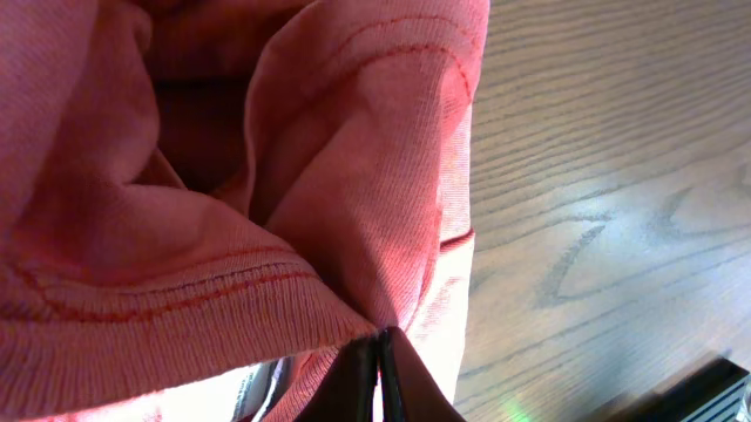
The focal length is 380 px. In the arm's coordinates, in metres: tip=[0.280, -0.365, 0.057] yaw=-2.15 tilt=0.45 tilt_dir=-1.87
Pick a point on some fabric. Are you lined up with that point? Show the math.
Fabric: pixel (236, 230)
Spot straight below the gripper: (308, 247)
Error right in the picture ~ -0.027 m
Error up in the picture ~ 0.027 m
Picture right, in the arm's axes = (cos(yaw), sin(yaw)) = (cos(-2.15), sin(-2.15)) = (-0.547, -0.837)
Picture up, in the arm's axes = (-sin(yaw), cos(yaw)) = (0.837, -0.547)
Move = error right * picture right + error up * picture up = -0.027 * (-0.547, -0.837) + 0.027 * (0.837, -0.547) = (0.037, 0.008) m
Goal = tip + move = (0.280, -0.365) + (0.037, 0.008) = (0.317, -0.357) m
Distance to move = sqrt(0.037**2 + 0.008**2) = 0.038 m
Lined up (within 0.02 m)? 0.038 >= 0.02, so no
